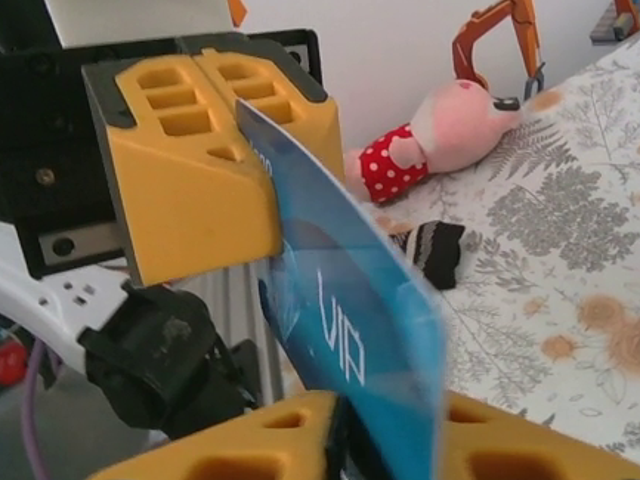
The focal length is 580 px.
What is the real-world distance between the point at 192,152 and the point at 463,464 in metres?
0.078

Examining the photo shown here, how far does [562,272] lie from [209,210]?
0.386 m

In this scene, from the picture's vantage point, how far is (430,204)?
1.998 ft

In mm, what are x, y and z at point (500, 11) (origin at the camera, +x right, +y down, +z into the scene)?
(222, -283, 687)

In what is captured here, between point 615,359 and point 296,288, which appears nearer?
point 296,288

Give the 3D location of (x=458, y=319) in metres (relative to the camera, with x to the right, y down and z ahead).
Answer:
(0.112, 0.064, 0.463)

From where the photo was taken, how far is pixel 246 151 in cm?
11.9

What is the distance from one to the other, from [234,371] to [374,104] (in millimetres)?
369

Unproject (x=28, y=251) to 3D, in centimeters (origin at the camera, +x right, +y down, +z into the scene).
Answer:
(-8.4, 0.3, 17.5)

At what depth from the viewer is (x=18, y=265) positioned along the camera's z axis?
41.9 cm

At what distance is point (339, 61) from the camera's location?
0.687 m

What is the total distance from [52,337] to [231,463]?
1.254 ft

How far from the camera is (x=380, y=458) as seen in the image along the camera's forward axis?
0.256 ft

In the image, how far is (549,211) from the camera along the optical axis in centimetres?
49.9

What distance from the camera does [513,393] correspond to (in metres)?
0.385

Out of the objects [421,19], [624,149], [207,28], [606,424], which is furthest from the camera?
[421,19]

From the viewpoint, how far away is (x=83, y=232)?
179mm

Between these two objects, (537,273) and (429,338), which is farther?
(537,273)

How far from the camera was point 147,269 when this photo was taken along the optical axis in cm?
12.7

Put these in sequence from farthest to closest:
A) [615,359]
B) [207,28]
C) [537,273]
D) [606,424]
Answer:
1. [537,273]
2. [615,359]
3. [606,424]
4. [207,28]

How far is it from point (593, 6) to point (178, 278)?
0.755 meters

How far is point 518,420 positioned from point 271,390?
0.467m

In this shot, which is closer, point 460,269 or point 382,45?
point 460,269
